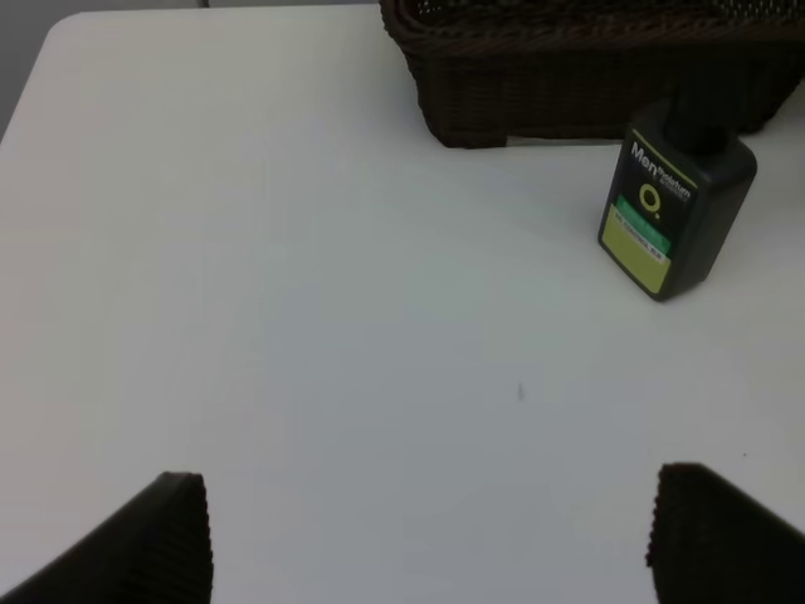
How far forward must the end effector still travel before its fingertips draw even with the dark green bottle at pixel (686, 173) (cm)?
25.7
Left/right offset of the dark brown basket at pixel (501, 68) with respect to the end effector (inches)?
2.1 right
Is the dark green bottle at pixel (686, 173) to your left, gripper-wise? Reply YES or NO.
NO.
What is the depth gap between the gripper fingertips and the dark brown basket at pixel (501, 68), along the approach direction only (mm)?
374
